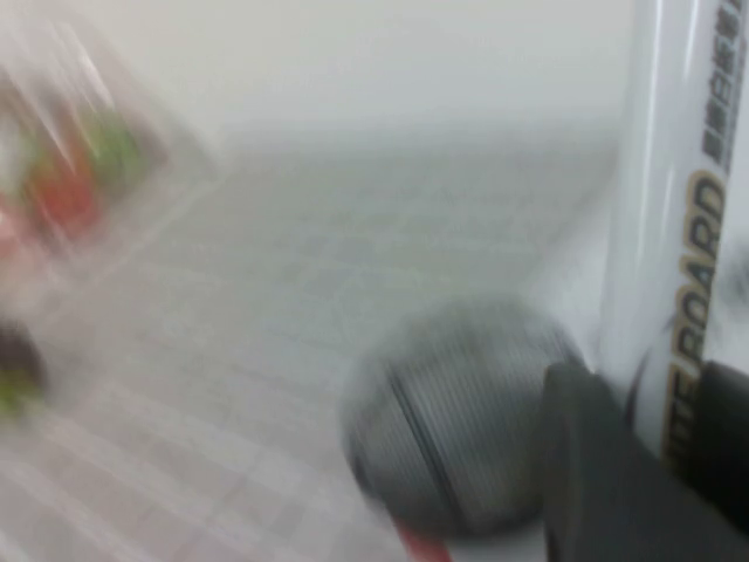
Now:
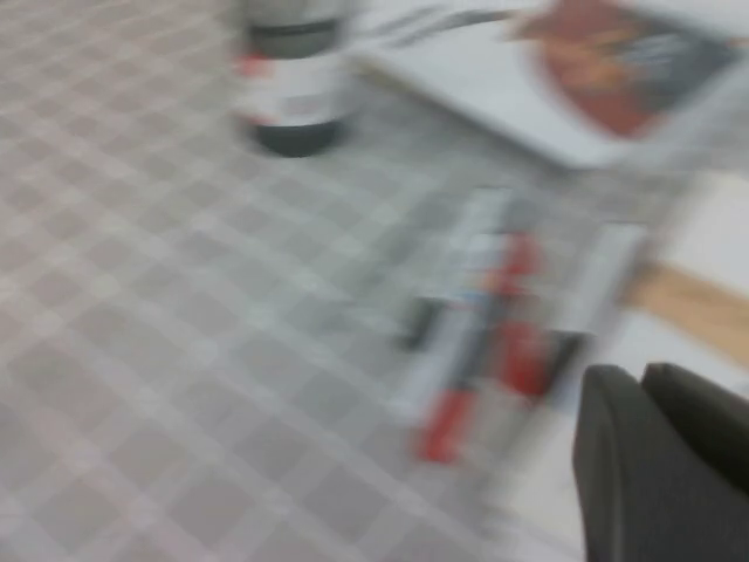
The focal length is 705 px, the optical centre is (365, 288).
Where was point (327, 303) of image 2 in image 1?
out of view
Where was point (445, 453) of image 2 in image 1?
out of view
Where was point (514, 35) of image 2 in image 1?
out of view
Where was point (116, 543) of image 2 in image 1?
out of view
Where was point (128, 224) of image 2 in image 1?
out of view
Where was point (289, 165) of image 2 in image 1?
out of view
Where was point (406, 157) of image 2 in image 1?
out of view
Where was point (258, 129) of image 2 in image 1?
out of view
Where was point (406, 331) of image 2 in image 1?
out of view
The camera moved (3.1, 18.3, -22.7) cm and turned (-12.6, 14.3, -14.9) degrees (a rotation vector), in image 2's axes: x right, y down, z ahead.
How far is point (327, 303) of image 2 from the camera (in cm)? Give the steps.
Same point in image 1: out of view, so can't triangulate
Estimated depth ≈ 42.1 cm
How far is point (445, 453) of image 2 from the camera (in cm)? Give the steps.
Same point in image 1: out of view, so can't triangulate
Estimated depth ≈ 34.9 cm
